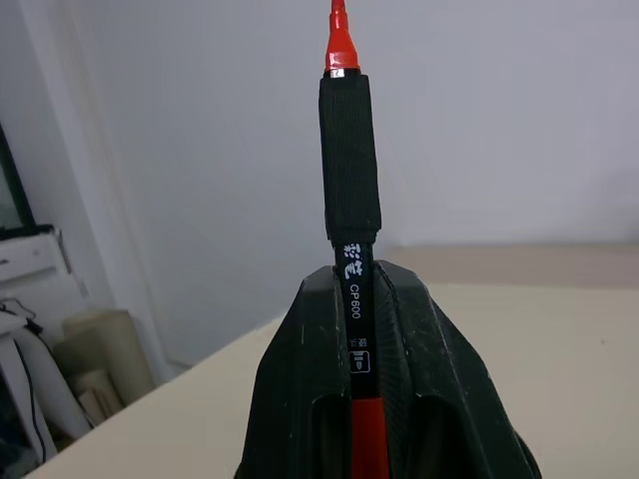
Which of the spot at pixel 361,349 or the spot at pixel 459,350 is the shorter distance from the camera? the spot at pixel 459,350
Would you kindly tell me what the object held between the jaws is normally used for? Writing or drawing
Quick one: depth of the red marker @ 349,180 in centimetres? 9.3 centimeters
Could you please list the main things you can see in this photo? Marker, black gripper, pale tabletop, white wall
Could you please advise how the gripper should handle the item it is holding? Grip it gently but firmly, keeping it upright
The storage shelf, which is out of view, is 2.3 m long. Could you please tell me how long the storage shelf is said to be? 2.3 m
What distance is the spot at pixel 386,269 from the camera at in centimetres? 9.0 centimeters
